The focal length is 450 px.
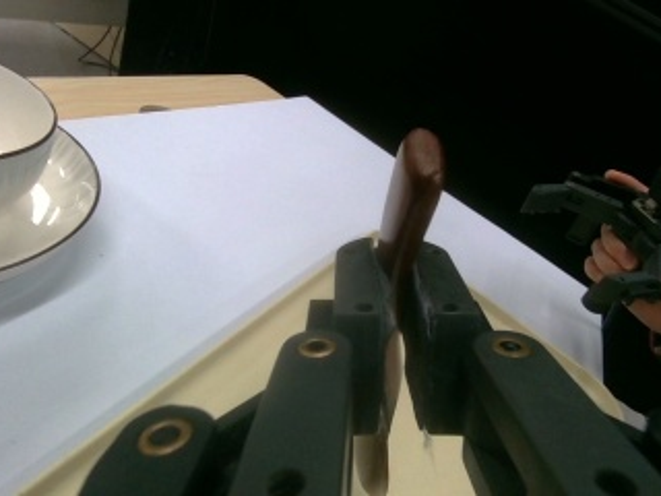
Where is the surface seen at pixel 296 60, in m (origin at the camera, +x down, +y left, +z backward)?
(-0.584, 0.106, -1.402)

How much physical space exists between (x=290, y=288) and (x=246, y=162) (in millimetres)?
183

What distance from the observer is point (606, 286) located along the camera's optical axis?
295 millimetres

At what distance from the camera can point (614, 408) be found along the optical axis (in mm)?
373

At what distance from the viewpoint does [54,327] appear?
232 mm

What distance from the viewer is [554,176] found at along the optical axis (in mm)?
1139

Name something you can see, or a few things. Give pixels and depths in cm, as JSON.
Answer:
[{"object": "handle", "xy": [412, 207], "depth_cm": 8.6}]

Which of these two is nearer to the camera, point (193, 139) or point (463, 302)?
point (463, 302)

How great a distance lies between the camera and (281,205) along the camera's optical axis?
0.414 m

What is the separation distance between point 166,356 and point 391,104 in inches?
46.59

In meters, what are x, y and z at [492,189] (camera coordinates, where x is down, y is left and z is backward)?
(-0.165, -0.453, -1.237)

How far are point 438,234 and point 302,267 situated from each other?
0.683 ft

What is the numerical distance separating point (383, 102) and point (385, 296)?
130.5 cm

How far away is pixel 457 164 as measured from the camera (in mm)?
1260

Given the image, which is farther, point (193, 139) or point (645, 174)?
point (645, 174)

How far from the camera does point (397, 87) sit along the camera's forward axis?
1.272 meters

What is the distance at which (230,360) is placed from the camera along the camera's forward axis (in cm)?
25.6
